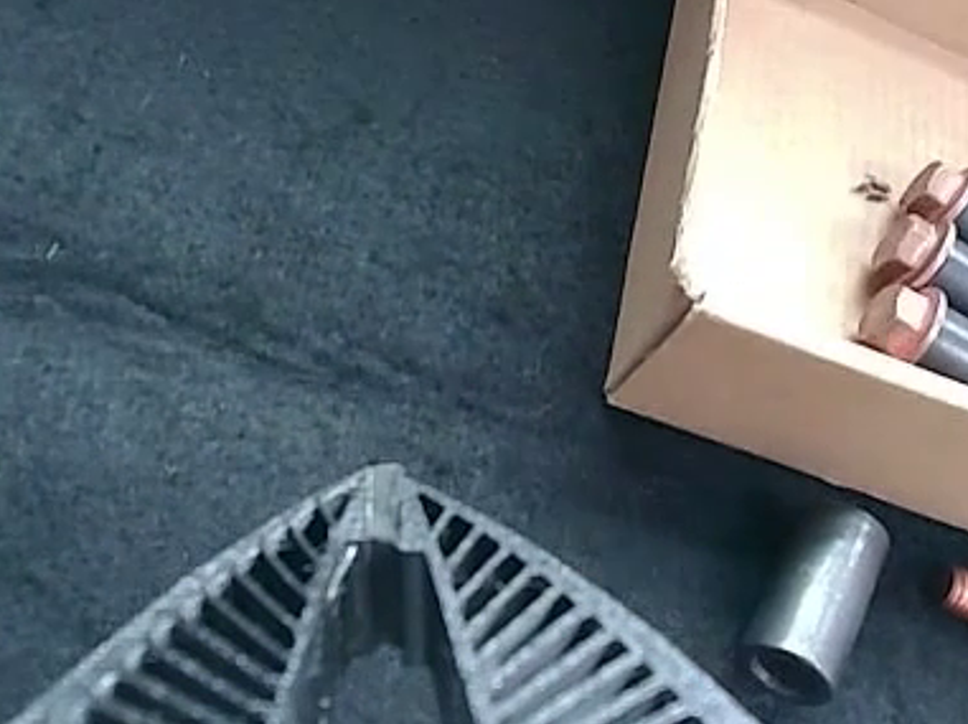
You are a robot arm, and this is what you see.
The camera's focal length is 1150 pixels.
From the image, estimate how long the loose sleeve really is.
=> 1.5 in
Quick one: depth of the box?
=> 8.1 in
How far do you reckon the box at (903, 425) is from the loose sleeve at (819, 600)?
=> 1.4 in
